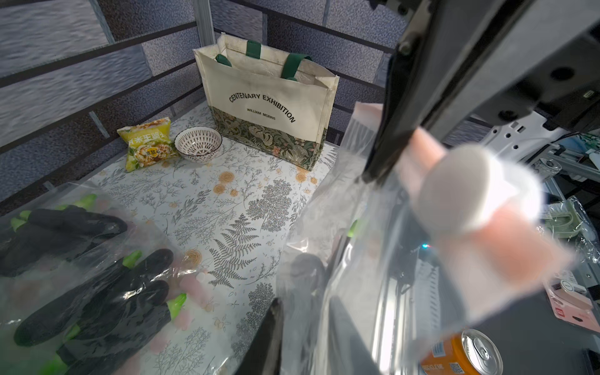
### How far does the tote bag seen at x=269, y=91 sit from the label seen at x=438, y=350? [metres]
0.566 m

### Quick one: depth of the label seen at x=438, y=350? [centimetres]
32.8 cm

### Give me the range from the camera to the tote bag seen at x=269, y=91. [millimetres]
506 mm

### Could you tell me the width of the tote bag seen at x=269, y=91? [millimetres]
345 mm

